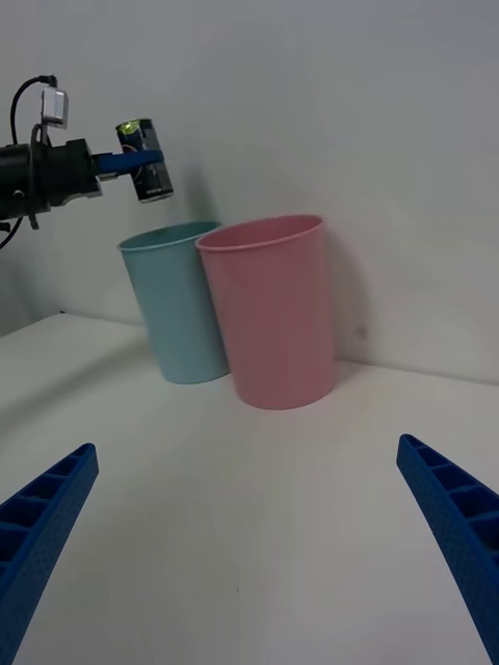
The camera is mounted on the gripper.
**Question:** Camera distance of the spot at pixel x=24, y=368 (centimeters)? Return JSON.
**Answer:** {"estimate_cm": 81.5}

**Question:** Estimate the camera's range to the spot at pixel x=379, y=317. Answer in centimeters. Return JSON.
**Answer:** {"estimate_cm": 56.7}

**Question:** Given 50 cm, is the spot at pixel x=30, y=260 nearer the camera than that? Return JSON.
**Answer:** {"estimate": false}

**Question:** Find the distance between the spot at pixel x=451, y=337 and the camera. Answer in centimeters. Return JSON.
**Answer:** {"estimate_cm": 51.6}

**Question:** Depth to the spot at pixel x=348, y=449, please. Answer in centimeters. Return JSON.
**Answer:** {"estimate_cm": 45.0}

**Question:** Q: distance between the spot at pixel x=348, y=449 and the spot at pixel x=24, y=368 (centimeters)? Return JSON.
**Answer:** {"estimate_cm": 66.9}

